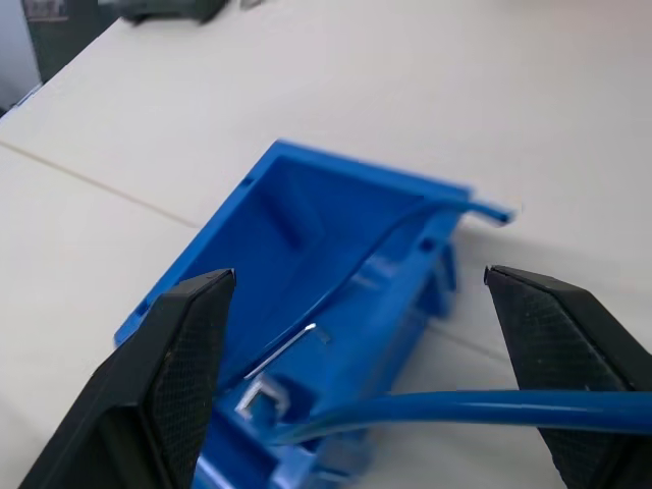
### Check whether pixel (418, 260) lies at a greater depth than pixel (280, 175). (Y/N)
N

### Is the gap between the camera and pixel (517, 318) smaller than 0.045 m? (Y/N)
N

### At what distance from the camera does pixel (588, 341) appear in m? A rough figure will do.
0.07

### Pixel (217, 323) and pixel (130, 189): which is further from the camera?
pixel (130, 189)

